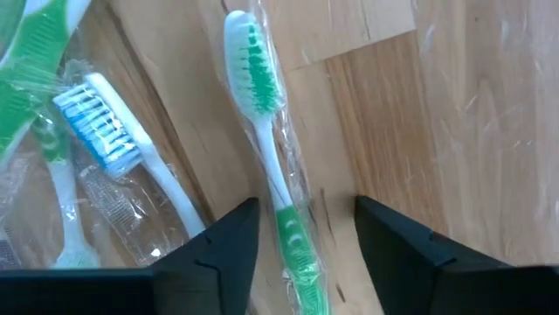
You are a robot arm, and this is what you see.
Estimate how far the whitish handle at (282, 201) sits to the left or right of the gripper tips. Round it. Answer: Left by 0.01 m.
